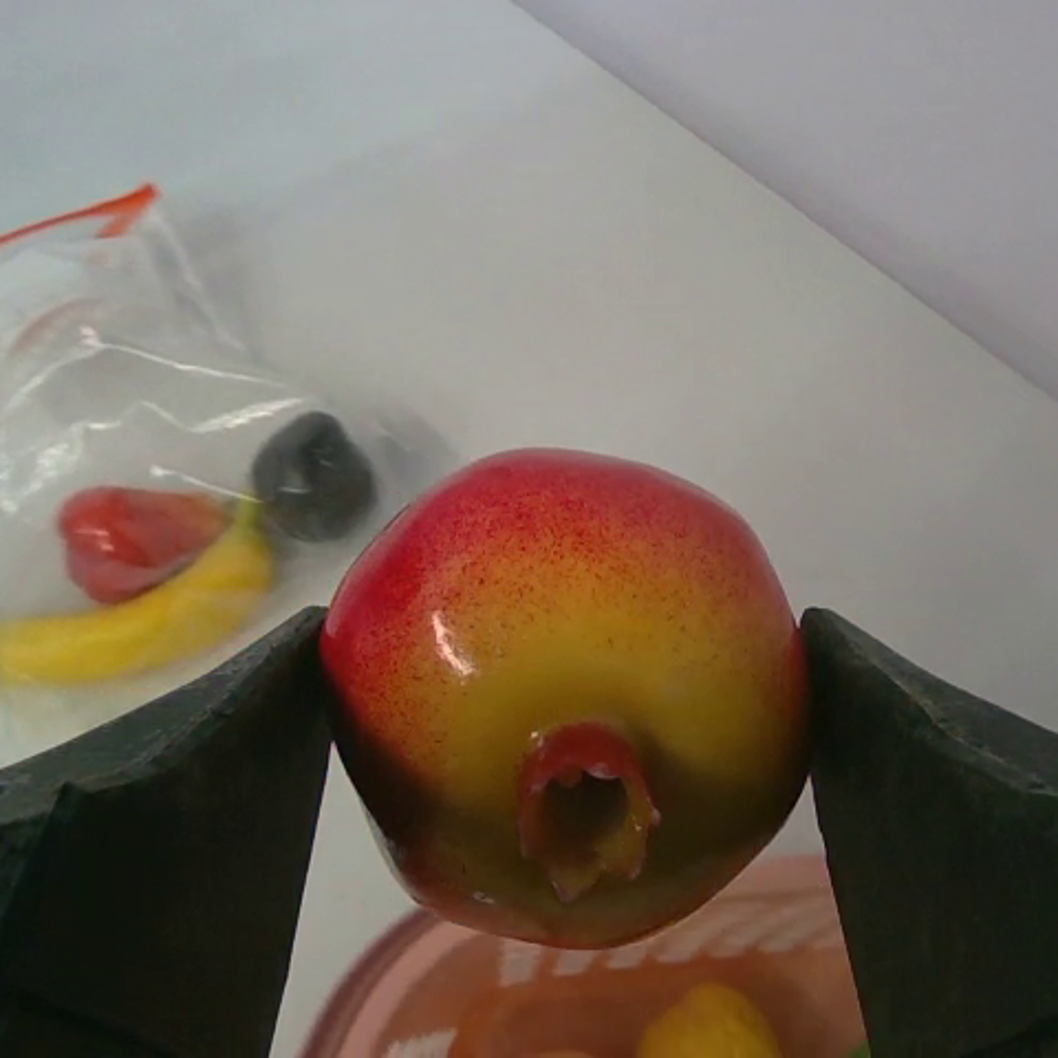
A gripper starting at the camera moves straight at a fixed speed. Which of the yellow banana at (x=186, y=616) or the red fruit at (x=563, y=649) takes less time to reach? The red fruit
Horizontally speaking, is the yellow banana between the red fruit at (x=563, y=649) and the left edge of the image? Yes
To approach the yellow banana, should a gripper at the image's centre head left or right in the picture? Left
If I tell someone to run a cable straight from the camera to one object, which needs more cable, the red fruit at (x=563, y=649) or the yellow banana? The yellow banana
